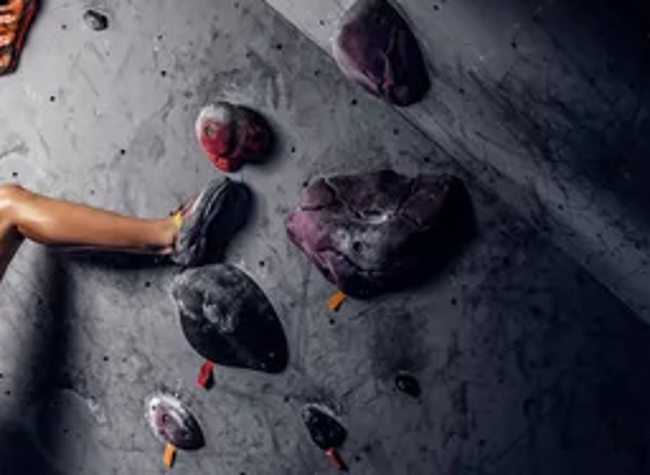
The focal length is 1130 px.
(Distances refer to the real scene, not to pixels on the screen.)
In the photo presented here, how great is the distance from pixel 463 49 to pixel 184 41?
0.70 metres

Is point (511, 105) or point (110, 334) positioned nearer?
point (511, 105)

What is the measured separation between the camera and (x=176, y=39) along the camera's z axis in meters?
2.73

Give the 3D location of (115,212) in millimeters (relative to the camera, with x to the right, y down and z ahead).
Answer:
(-506, -60, 2765)

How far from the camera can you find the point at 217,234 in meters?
2.68

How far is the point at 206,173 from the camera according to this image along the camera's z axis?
8.87 ft

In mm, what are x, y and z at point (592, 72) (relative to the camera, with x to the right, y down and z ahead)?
(514, -315, 2201)

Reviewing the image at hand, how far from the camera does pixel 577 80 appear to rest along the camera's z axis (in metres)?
2.23

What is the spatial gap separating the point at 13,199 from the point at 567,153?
1.29 meters

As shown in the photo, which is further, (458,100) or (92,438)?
(92,438)

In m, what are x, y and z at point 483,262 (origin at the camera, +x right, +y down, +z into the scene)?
(0.35, 0.06, 2.53)

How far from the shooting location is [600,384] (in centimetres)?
247

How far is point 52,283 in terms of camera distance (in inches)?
113

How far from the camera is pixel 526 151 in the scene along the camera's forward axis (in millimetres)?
2413

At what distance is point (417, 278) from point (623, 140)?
57 cm

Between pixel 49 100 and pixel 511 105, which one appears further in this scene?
pixel 49 100

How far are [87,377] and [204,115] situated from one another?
764 mm

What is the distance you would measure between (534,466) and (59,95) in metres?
1.44

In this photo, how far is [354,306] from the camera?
8.64 ft

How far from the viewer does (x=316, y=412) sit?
8.82ft

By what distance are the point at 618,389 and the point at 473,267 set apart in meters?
0.41
